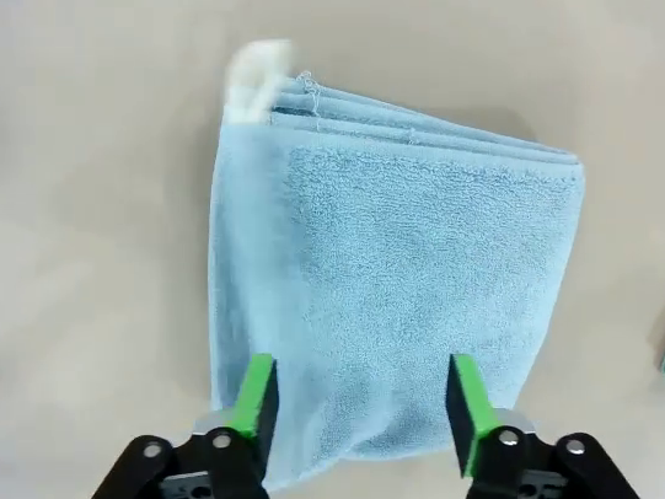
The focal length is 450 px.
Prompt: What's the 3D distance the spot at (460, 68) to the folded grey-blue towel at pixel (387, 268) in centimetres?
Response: 10

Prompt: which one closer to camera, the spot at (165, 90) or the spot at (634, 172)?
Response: spot at (165, 90)

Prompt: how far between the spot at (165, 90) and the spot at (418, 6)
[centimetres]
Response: 12

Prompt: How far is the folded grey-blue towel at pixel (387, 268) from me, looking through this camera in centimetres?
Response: 19

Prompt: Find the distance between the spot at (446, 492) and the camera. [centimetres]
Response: 29

